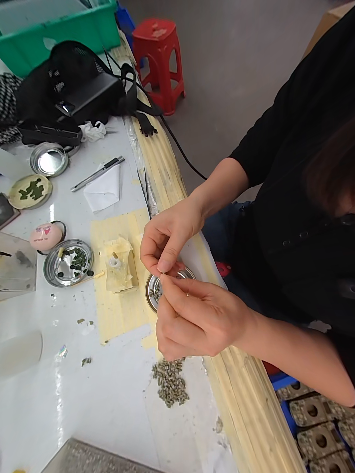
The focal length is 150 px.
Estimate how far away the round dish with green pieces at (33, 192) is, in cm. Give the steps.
Edges: (8, 192), (52, 192)
True size across the line of sight ≈ 8.9 cm
Size in the image = 52 − 8 = 44 px
Depth = focal length × true size ÷ size in the image = 150 × 8.9 ÷ 44 = 30.3 cm
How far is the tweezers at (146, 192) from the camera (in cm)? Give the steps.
Edges: (138, 170), (150, 218)
True size across the line of sight ≈ 10.0 cm
Size in the image = √((150 − 138)² + (218 − 170)²) = 49 px
Depth = focal length × true size ÷ size in the image = 150 × 10.0 ÷ 49 = 30.6 cm
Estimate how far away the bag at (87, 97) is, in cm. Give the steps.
Edges: (15, 111), (161, 111)
True size across the line of sight ≈ 34.1 cm
Size in the image = 161 − 15 = 146 px
Depth = focal length × true size ÷ size in the image = 150 × 34.1 ÷ 146 = 35.0 cm
